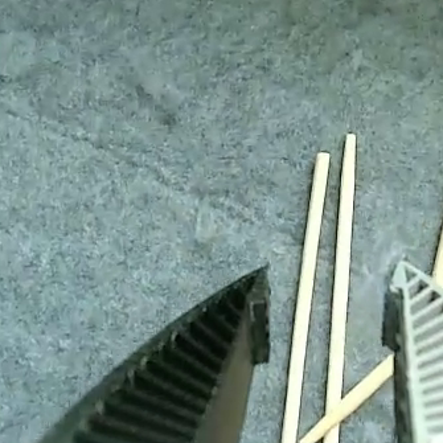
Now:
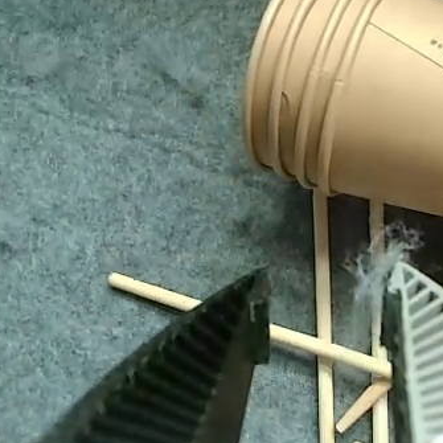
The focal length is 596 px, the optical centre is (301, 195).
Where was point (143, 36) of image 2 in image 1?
[122, 47]
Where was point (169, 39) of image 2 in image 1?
[148, 53]
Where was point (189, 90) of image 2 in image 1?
[163, 106]
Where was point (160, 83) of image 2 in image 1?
[134, 97]
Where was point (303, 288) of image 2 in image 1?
hidden
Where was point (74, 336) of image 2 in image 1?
[19, 345]
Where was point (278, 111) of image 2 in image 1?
moved
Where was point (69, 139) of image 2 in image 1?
[34, 143]
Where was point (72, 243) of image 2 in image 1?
[26, 250]
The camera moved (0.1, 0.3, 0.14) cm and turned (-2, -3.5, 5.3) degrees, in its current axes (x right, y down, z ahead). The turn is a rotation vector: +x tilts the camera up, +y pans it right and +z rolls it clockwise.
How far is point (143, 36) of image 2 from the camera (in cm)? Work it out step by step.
In image 1: (122, 47)
Lens distortion: small
With the camera's turn undone = (122, 47) rotated by (2, 3.5, -5.3) degrees = (146, 43)
Shift in y = 43 - 36 = 7 px, too small to triangulate
Depth ≈ 26.2 cm
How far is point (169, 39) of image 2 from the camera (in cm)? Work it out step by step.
In image 1: (148, 53)
Lens distortion: small
With the camera's turn undone = (148, 53) rotated by (2, 3.5, -5.3) degrees = (172, 46)
Shift in y = 46 - 39 = 7 px, too small to triangulate
Depth ≈ 26.0 cm
